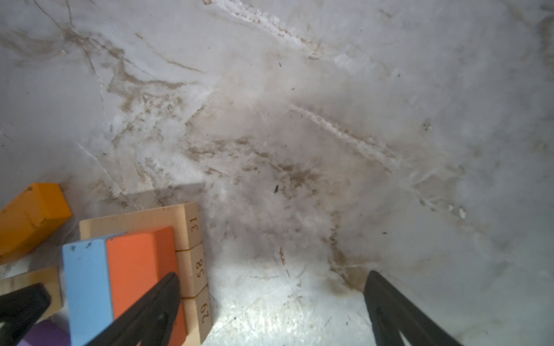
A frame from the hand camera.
- If you kept only the pixel columns with index above width / 2, would the purple cube at pixel (45, 334) still be visible?
= no
- Which side of the frame, right or left, holds the orange-red block at pixel (135, 270)?
= left
- A vertical line starts at the photo's centre and slides sideways. To reach a side edge without ever crossing the purple cube at pixel (45, 334), which way should it slide, right or left?
= right
